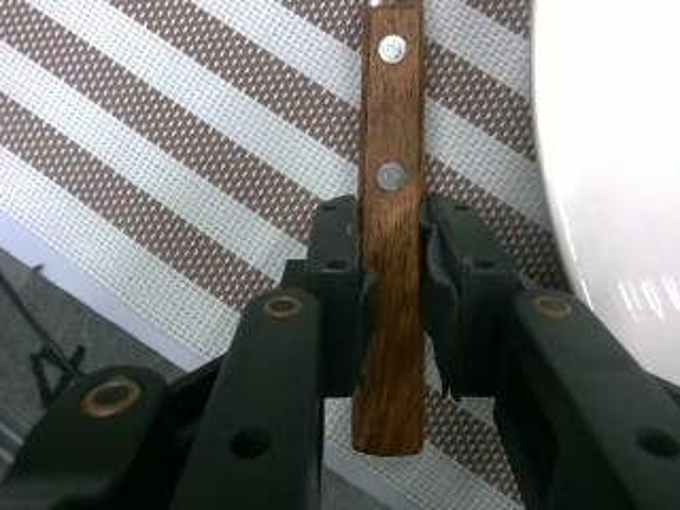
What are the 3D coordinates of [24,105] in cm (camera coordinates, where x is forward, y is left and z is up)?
(12.2, 8.1, 3.9)

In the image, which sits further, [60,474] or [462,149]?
[462,149]

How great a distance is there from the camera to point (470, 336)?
0.078 m

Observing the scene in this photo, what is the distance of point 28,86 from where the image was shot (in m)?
0.121

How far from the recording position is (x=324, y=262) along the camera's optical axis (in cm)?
7.9

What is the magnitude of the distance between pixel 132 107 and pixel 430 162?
7.6 centimetres

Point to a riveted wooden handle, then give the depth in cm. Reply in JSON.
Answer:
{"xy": [392, 128], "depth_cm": 9.5}

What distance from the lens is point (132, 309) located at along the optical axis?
0.120 metres

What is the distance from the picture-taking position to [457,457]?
108mm

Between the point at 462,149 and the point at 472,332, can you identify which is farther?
the point at 462,149

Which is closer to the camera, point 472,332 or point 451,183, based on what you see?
point 472,332

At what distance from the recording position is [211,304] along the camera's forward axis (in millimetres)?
116

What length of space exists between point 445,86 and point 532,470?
83 mm

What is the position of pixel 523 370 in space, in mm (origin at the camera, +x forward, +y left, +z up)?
(67, -27, -17)

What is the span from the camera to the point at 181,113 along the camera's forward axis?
0.117 m

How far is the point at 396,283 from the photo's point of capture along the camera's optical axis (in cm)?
9.5

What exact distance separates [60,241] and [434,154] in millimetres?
98

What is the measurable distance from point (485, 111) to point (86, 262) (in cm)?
10.7
